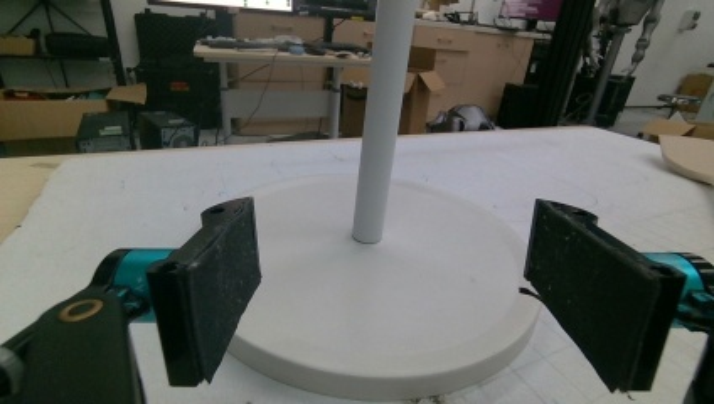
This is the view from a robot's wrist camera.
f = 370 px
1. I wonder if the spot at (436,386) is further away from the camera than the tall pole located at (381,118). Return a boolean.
false
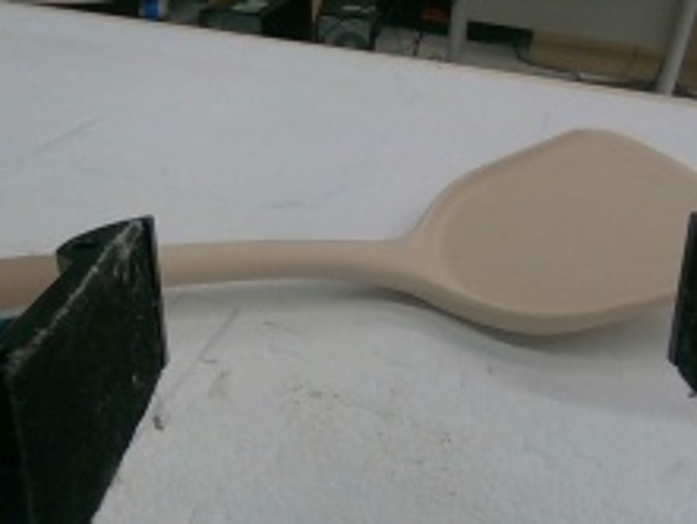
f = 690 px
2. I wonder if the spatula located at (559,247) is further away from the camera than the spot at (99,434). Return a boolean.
true
